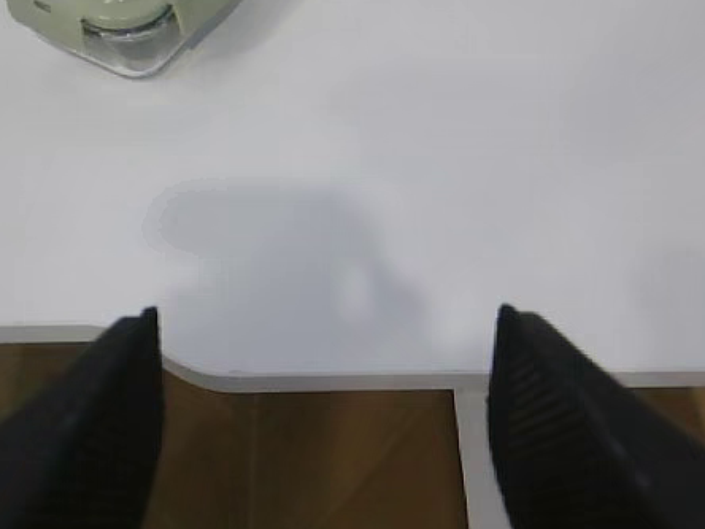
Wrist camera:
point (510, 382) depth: 0.113 metres
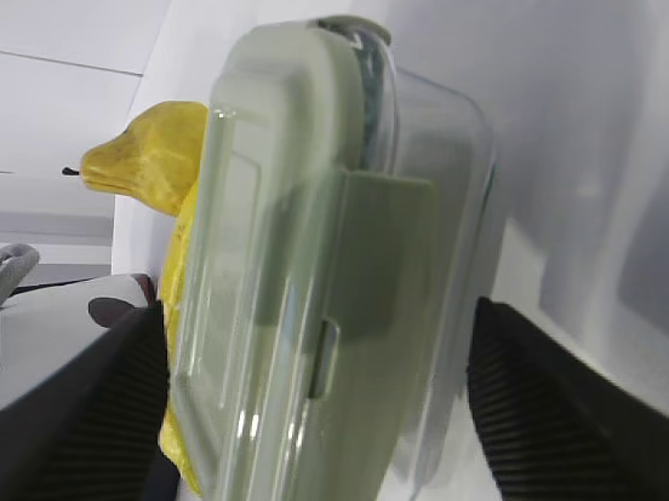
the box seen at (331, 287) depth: 0.130 metres
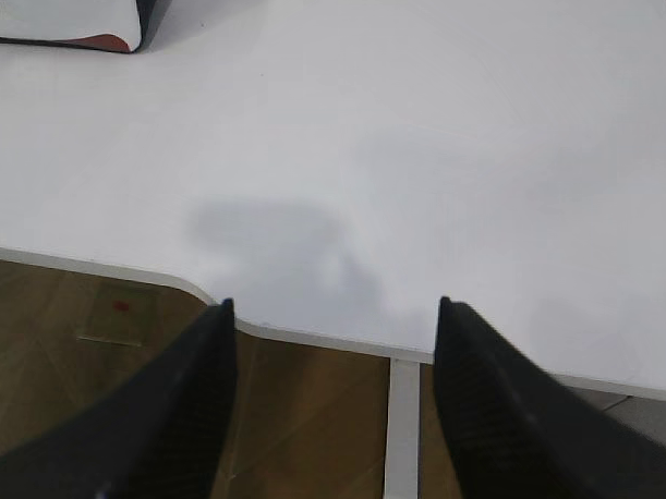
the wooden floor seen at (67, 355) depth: 1.129 metres
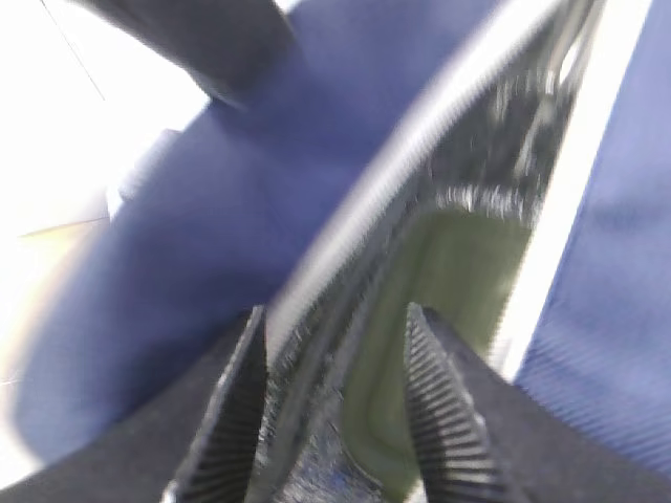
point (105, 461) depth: 0.063 metres
